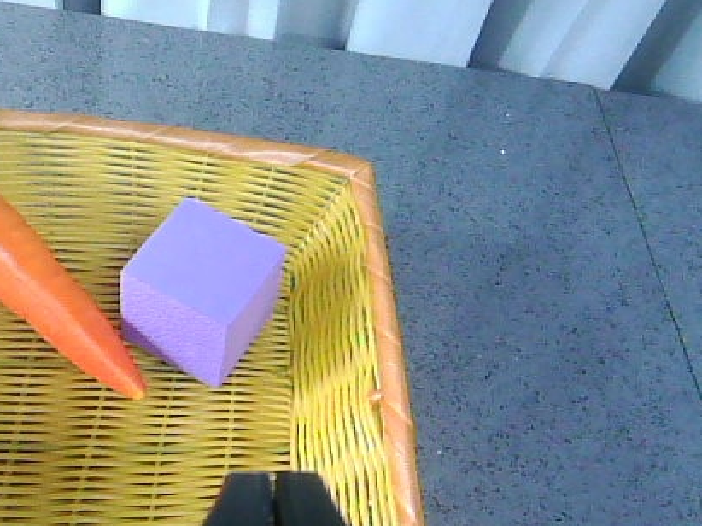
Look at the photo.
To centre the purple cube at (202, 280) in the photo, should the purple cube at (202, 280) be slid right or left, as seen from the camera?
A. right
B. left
A. right

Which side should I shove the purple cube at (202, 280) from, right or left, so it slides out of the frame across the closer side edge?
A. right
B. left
A. right

